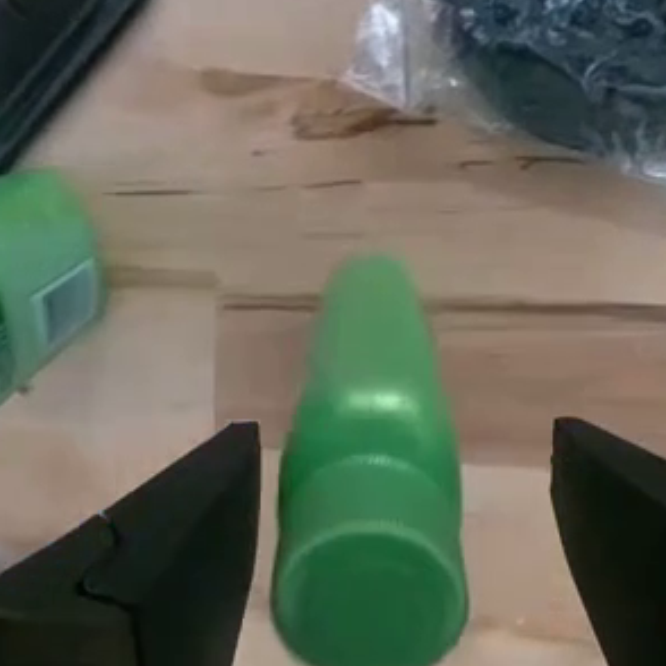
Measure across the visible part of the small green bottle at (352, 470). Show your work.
Real size ≈ 2.3 cm
Opposite edges: (279, 470), (458, 470)
Size in the image = 458 - 279 = 179 px
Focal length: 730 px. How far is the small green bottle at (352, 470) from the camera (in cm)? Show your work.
Distance from the camera = focal length · real size / size in the image = 730 · 2.3 / 179 = 9.4 cm
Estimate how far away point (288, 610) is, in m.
0.08
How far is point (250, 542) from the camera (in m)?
0.10
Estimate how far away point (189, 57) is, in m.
0.16
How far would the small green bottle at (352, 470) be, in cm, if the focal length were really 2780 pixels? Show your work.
Distance from the camera = focal length · real size / size in the image = 2780 · 2.3 / 179 = 35.7 cm
